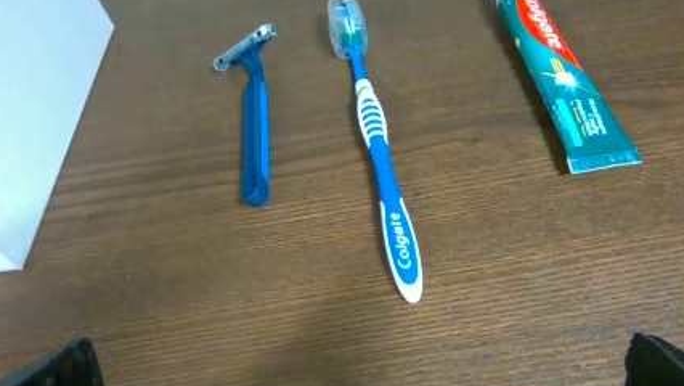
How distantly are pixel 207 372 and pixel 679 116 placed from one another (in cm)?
25.3

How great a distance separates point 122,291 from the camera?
244mm

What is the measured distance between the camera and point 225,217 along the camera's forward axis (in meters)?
0.259

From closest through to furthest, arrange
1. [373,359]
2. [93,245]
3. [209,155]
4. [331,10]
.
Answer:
1. [373,359]
2. [93,245]
3. [209,155]
4. [331,10]

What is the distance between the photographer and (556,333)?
0.671 feet

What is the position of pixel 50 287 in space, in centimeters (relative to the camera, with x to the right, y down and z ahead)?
(-13.9, 4.5, 25.1)

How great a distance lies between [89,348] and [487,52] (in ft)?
0.879

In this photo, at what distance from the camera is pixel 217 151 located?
0.286 meters

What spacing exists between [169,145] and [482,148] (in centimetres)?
17.1

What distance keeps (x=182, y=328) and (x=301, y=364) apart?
2.22 inches

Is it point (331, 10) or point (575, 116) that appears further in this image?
point (331, 10)

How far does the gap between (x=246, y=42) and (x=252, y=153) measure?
0.273ft

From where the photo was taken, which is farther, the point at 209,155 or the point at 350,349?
the point at 209,155

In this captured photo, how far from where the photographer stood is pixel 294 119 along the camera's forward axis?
291mm

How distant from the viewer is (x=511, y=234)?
232 millimetres

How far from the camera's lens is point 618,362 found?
195 millimetres

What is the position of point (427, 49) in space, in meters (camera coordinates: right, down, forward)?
(0.052, -0.086, 0.309)

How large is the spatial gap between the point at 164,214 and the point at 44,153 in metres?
0.074

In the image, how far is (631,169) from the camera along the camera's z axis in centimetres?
24.1

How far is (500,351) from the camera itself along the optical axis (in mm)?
204

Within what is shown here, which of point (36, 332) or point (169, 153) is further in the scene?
point (169, 153)

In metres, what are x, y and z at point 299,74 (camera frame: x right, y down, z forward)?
(-0.025, -0.071, 0.312)

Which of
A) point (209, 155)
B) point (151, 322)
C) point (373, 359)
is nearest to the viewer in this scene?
point (373, 359)
